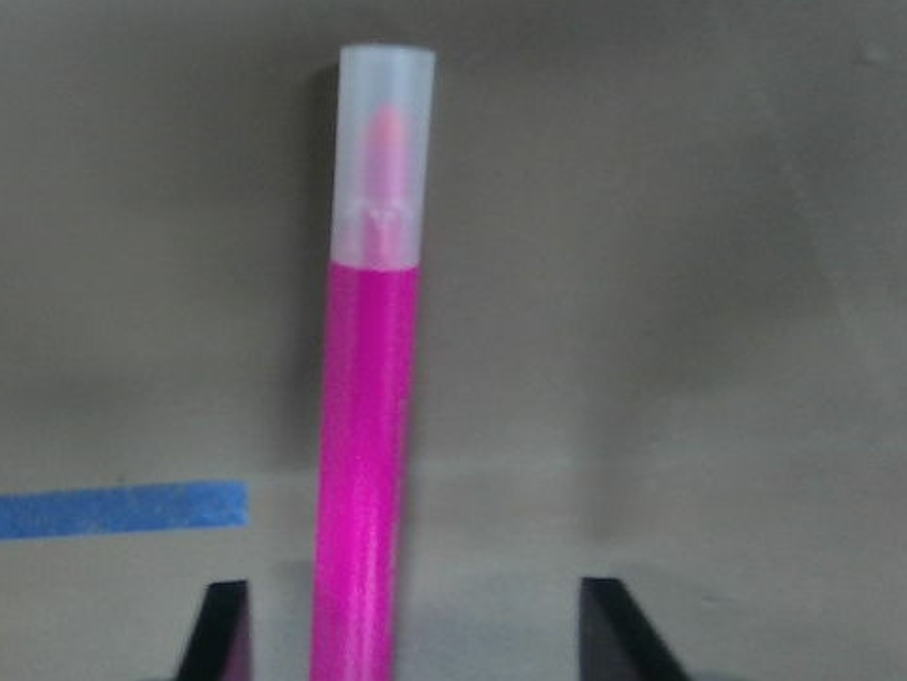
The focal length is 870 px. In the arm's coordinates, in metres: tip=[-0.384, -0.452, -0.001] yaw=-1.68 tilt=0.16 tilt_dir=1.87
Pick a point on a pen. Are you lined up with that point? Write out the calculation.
Pen: pixel (383, 78)
Spot straight below the gripper: (417, 588)
Error right in the picture ≈ -0.005 m
Error up in the picture ≈ 0.097 m
Picture right, in the arm's axes = (cos(yaw), sin(yaw)) = (cos(-1.68), sin(-1.68)) = (-0.109, -0.994)
Picture up, in the arm's axes = (-sin(yaw), cos(yaw)) = (0.994, -0.109)
Move = error right * picture right + error up * picture up = -0.005 * (-0.109, -0.994) + 0.097 * (0.994, -0.109) = (0.097, -0.006) m
Target = tip + move = (-0.384, -0.452) + (0.097, -0.006) = (-0.287, -0.458) m
Length of the move = sqrt(0.097^2 + (-0.006)^2) = 0.097 m
Lined up (within 0.02 m)? 0.097 >= 0.02, so no
